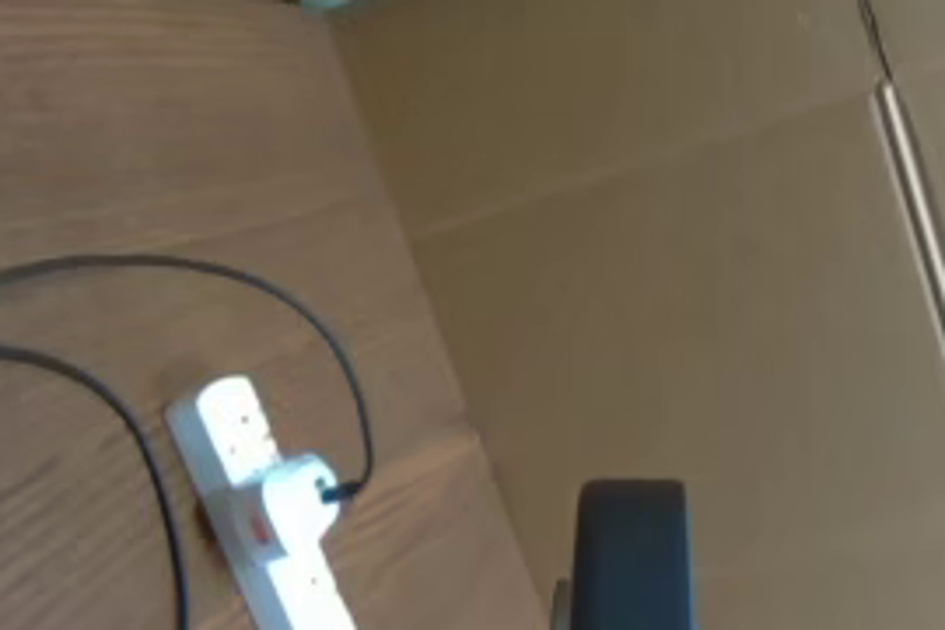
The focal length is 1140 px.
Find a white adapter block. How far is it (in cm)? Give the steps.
Pixel: (260, 488)
Endpoints: (232, 565), (335, 520)
Span in the image = sqrt((335 - 232)**2 + (565 - 520)**2) = 112 px
Real span ~ 6.4 cm
Distance from the camera = focal length * real span / span in the image = 1140 * 6.4 / 112 = 65.1 cm
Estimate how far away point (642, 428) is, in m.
1.016
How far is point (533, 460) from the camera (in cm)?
104.3
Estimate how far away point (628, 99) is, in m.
0.958
